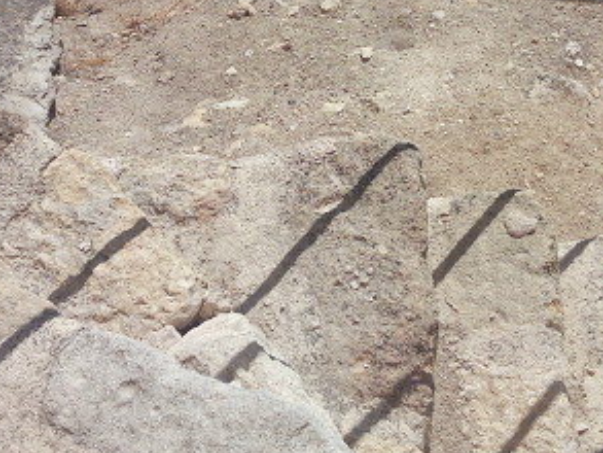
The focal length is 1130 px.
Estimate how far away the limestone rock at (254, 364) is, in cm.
256.4
